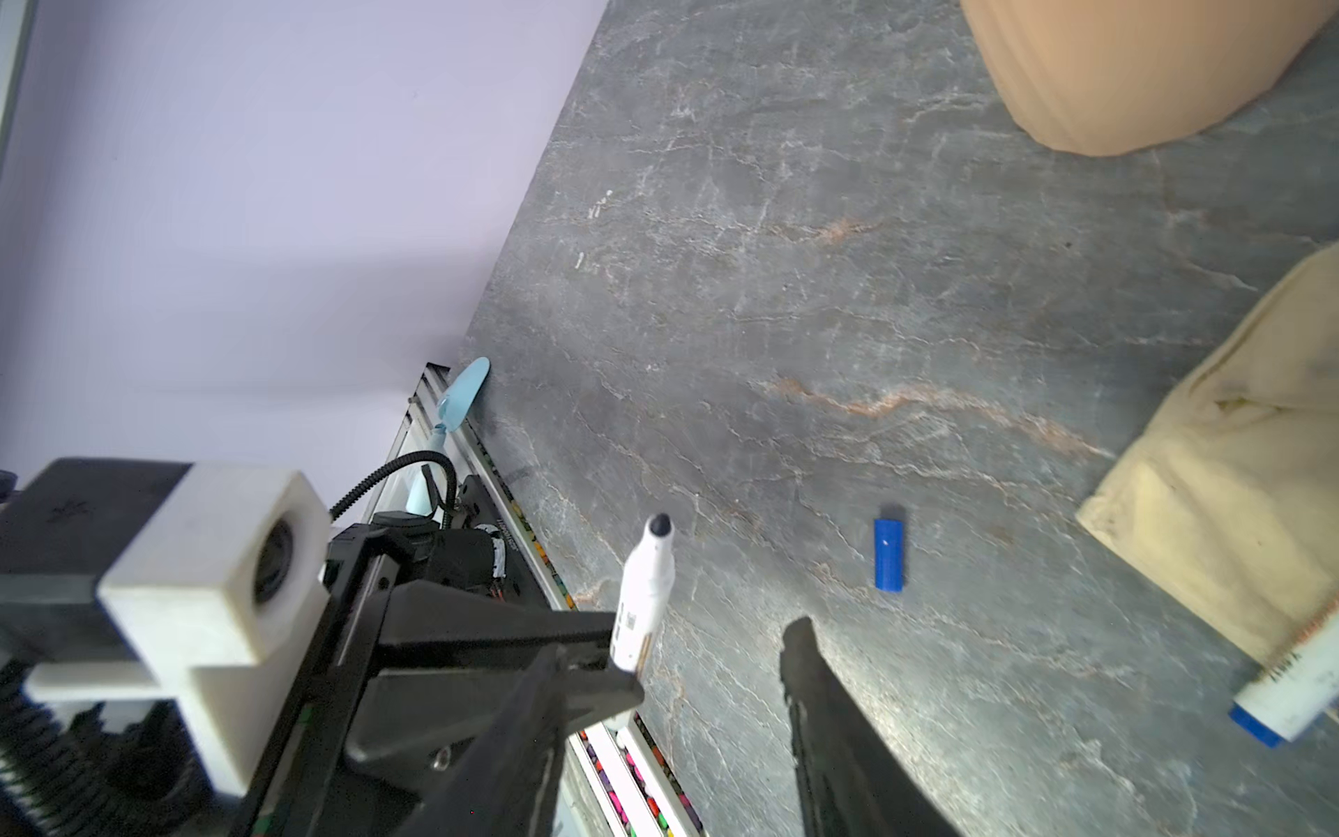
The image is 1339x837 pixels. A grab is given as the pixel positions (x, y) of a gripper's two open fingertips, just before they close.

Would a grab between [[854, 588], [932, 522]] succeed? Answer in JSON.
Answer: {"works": false, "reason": "slips"}

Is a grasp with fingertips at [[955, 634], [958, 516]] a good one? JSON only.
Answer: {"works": false, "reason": "misses"}

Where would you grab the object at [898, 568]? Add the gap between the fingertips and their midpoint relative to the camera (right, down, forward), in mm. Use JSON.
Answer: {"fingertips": [[859, 550], [928, 557]], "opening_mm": 35, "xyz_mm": [114, 75, 250]}

